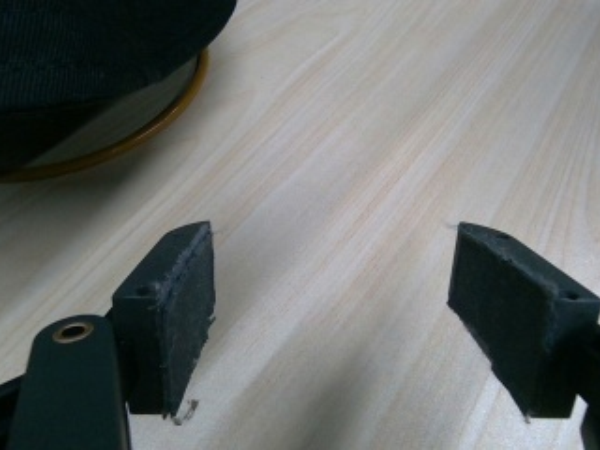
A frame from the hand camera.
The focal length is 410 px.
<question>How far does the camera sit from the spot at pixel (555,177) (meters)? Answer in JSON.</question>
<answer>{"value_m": 0.185}</answer>
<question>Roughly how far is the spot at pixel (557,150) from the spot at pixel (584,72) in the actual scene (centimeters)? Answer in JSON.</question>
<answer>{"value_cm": 7.2}</answer>
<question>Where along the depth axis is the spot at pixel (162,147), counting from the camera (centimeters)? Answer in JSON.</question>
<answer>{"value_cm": 19.0}</answer>
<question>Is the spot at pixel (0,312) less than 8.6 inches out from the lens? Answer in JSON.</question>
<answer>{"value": true}</answer>
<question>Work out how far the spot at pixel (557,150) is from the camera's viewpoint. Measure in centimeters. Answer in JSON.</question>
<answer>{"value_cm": 19.4}</answer>
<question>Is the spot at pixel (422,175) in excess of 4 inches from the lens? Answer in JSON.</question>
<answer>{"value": true}</answer>
